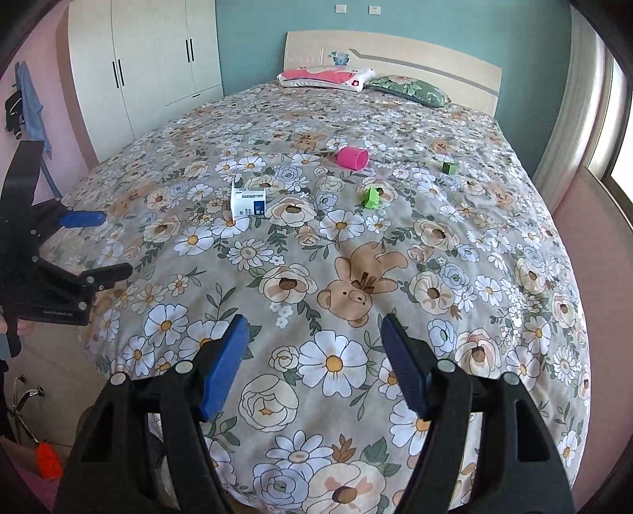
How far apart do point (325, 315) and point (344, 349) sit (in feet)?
0.170

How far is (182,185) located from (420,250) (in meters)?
0.556

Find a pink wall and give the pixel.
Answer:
[593, 245]

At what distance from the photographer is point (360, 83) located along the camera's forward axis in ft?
4.185

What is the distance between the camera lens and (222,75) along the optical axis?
2.001 metres

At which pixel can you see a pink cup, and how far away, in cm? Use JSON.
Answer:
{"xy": [352, 157], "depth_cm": 54.0}

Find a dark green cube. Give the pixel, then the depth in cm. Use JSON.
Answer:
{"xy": [449, 168], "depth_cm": 56.8}

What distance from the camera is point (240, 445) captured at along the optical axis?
0.642ft

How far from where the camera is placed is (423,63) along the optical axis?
1.218 metres

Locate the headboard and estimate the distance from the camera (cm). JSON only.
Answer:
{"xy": [396, 59], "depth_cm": 128.4}

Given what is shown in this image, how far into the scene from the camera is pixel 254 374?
24.8 cm

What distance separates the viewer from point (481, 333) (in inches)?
11.17

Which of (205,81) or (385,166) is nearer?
(385,166)

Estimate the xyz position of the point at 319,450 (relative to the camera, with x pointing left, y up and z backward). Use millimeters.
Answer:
(-5, -197, -192)

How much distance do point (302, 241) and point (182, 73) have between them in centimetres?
246.2

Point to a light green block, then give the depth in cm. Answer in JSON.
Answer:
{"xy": [372, 197], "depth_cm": 45.9}

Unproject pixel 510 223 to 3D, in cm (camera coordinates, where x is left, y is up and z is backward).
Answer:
(-48.9, 8.8, -45.2)

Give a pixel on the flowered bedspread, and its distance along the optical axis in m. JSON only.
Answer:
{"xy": [340, 253], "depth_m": 0.388}

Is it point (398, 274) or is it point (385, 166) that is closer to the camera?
point (398, 274)

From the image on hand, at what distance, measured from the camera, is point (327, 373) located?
25.4cm

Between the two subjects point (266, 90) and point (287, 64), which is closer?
point (266, 90)

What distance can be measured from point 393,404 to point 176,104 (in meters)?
2.652

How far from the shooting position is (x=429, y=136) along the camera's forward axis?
2.619 feet
